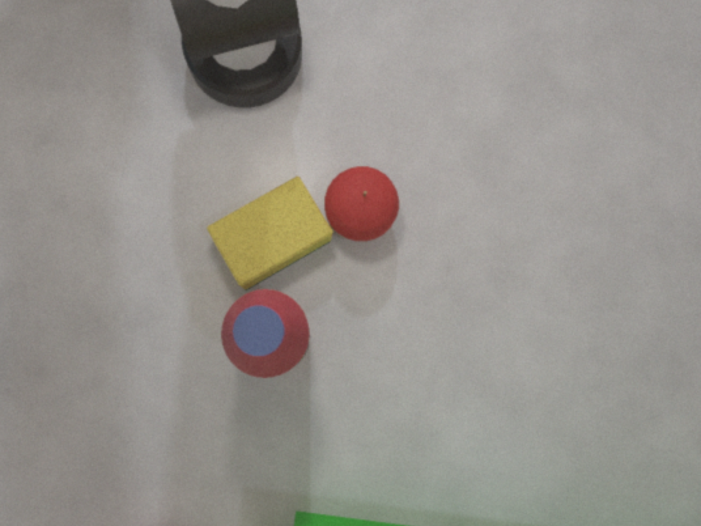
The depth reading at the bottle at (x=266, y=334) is 37.1 cm.
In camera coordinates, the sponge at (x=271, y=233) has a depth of 52.1 cm.
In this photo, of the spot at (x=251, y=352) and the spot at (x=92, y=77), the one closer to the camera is the spot at (x=251, y=352).
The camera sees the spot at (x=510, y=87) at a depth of 59.3 cm.
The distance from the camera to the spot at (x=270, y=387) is 54.1 cm.
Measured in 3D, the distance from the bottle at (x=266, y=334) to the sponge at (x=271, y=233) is 16.4 cm.
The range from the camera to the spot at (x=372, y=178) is 51.5 cm.
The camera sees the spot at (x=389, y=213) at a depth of 51.8 cm.
